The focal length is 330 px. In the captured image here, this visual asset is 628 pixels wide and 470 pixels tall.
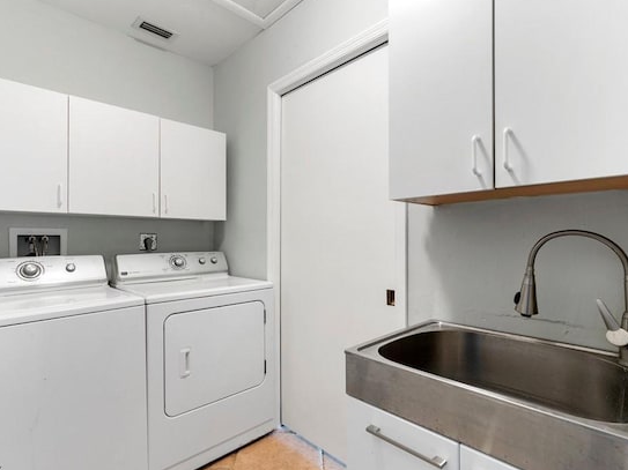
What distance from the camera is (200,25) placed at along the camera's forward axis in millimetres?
2232

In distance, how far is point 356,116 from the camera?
179 cm

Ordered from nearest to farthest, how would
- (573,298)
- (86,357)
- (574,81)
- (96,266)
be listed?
1. (574,81)
2. (573,298)
3. (86,357)
4. (96,266)

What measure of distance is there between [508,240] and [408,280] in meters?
0.44

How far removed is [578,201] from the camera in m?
1.16

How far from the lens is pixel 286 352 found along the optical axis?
2.20 meters

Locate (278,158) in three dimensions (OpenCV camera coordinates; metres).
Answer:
(-0.25, -0.51, 2.24)

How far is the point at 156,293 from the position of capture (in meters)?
1.70

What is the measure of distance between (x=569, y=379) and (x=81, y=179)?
7.76ft

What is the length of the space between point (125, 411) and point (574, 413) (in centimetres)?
179

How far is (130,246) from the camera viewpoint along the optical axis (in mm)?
2318

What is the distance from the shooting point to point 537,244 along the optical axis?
108 cm

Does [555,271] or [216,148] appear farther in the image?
[216,148]

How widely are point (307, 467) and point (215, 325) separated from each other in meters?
0.93

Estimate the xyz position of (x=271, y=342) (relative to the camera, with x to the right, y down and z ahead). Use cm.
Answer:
(-29, 71, 218)

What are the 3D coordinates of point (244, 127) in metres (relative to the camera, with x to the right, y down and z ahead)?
(-0.53, -0.81, 2.48)

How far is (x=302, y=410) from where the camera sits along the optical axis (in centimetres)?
208

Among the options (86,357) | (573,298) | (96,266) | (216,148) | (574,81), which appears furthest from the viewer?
(216,148)

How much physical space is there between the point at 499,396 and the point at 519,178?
22.9 inches

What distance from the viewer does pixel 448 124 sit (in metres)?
1.11

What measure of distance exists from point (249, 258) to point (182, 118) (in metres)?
1.25

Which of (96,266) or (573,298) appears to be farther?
(96,266)

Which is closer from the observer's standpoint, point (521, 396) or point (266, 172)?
point (521, 396)
